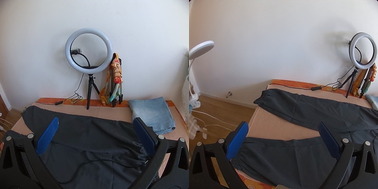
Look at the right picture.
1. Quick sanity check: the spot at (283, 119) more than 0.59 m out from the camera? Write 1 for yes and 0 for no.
0
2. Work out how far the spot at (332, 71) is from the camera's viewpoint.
About 54.6 cm
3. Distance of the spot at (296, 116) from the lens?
About 36.4 cm
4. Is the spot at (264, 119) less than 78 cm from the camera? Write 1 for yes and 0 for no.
1
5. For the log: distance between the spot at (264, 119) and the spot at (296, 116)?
About 13.3 cm
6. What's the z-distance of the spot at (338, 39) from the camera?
About 40.9 cm
